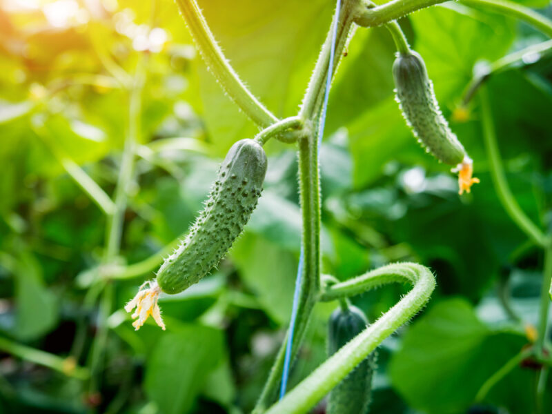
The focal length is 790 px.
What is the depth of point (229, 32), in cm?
53.2
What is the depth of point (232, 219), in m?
0.383
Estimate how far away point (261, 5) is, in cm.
51.9
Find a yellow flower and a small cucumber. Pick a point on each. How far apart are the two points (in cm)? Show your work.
Yellow flower: at (146, 305), depth ≈ 38.6 cm
Small cucumber: at (217, 218), depth ≈ 38.2 cm
Gap in the image plane ≈ 5.5 cm
Depth gap = 38.6 − 38.2 = 0.4 cm
Total distance = √(gap in the image plane² + depth gap²) = √(5.5² + 0.4²) = 5.5 cm
